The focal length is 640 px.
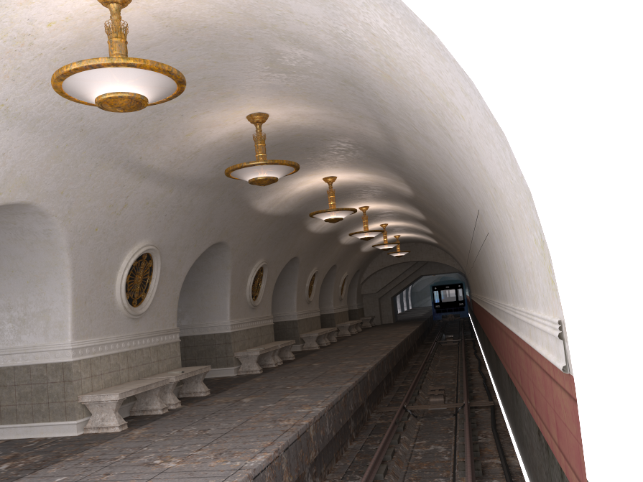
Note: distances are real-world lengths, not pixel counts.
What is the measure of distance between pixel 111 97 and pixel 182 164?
4525 mm

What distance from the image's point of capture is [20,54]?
17.9 feet

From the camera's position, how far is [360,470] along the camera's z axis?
30.0 ft

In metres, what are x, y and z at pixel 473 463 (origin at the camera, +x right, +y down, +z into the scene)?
(2.05, 3.01, 8.56)

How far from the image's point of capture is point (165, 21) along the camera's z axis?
563cm

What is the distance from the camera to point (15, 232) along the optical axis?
793cm

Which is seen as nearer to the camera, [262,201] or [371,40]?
[371,40]

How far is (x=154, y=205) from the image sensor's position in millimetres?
9621

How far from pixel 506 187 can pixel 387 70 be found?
169 centimetres

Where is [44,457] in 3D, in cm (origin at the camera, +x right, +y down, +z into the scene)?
(-310, 243, 703)

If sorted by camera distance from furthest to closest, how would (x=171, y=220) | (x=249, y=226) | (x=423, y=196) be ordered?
(x=249, y=226), (x=423, y=196), (x=171, y=220)

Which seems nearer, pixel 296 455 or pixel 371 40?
pixel 371 40

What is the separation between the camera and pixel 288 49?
6026 mm

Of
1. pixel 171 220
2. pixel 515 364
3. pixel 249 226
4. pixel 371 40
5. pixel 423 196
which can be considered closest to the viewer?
pixel 371 40

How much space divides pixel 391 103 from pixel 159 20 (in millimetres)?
2276

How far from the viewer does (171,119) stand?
7.90 metres

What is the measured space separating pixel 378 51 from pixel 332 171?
7.95m

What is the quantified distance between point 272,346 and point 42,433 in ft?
23.8

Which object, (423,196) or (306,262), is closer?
(423,196)

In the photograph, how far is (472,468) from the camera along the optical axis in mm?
8323

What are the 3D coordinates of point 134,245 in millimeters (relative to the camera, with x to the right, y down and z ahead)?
(-2855, 66, 9697)

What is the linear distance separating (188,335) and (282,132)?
6.63 meters

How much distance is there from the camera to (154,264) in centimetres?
1044
